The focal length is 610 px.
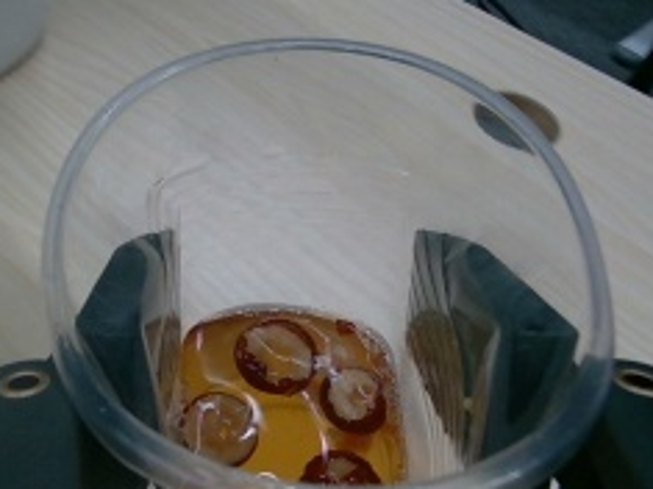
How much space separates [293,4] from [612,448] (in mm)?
384

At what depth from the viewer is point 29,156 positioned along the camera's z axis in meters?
0.287

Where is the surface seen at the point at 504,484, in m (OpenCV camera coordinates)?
(0.019, 0.026, 0.068)

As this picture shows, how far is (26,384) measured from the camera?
0.072 metres

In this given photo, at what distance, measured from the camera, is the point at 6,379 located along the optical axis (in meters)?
0.072

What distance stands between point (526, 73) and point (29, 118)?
300mm

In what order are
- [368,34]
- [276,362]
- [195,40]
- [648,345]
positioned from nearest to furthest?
[276,362]
[648,345]
[195,40]
[368,34]

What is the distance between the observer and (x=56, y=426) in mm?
64

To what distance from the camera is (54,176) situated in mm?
283

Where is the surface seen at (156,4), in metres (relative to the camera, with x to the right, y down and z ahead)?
(-0.110, -0.157, 0.380)

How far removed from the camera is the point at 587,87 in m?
0.397

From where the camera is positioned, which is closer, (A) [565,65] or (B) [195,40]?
(B) [195,40]

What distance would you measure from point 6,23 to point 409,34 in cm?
24.6

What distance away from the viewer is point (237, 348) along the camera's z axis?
12.1 cm

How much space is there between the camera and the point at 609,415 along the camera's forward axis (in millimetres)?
73

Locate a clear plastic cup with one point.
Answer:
(323, 309)

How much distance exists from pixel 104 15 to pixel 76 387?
1.164 ft

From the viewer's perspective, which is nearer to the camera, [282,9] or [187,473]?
[187,473]
